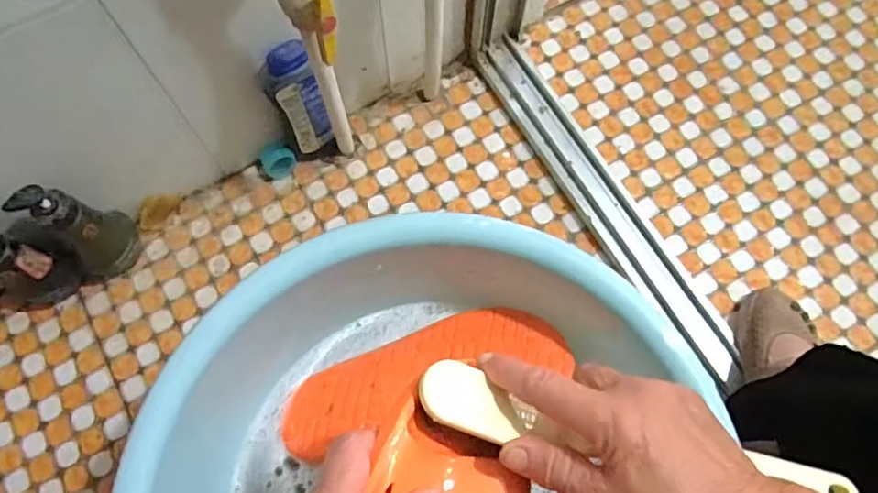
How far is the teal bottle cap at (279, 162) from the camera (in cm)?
83.3
